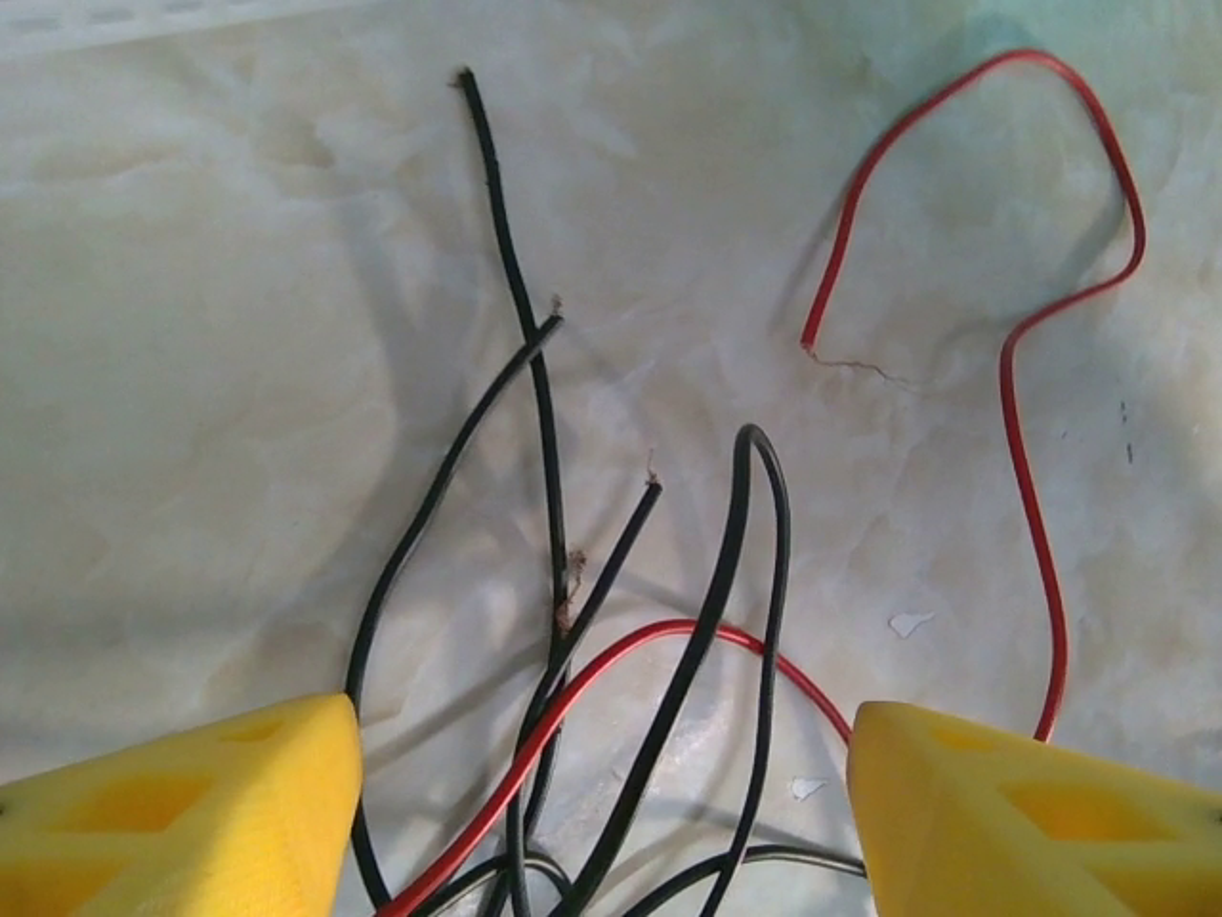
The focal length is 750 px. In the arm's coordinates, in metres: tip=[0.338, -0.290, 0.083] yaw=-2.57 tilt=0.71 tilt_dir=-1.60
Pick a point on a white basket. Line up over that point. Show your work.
White basket: pixel (44, 33)
Spot straight below the gripper: (459, 663)
Gap right in the image: about -0.080 m
Gap up in the image: about 0.113 m
Image right, in the arm's axes = (cos(yaw), sin(yaw)) = (cos(-2.57), sin(-2.57)) = (-0.841, -0.541)
Image up, in the arm's axes = (-sin(yaw), cos(yaw)) = (0.541, -0.841)
Move = gap right * image right + gap up * image up = -0.080 * (-0.841, -0.541) + 0.113 * (0.541, -0.841) = (0.128, -0.052) m
Target = tip + move = (0.338, -0.290) + (0.128, -0.052) = (0.466, -0.342) m
Distance to move = sqrt(0.128^2 + (-0.052)^2) = 0.138 m
Lined up before moving (within 0.02 m)? 0.138 >= 0.02, so no
